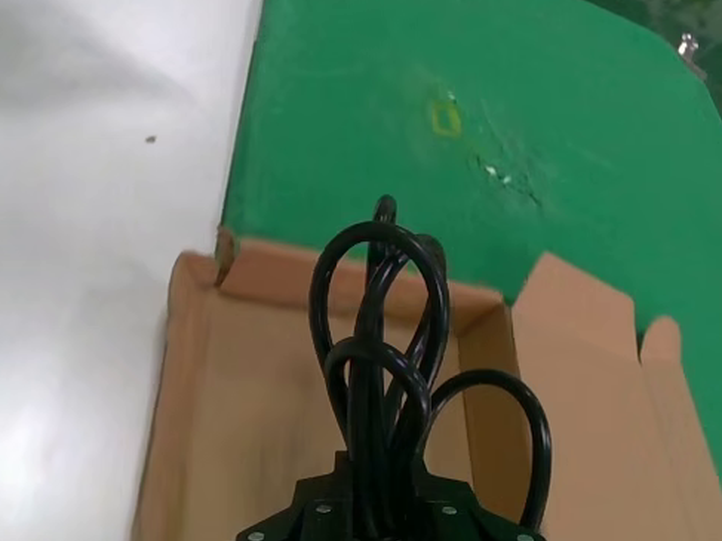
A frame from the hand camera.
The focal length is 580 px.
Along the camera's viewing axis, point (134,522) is 28.2 cm out.
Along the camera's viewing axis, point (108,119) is 38.1 cm out.
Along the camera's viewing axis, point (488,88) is 57.5 cm out.
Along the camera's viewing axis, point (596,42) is 71.7 cm out.
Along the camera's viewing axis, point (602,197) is 57.2 cm out.
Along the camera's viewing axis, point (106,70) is 39.9 cm out.
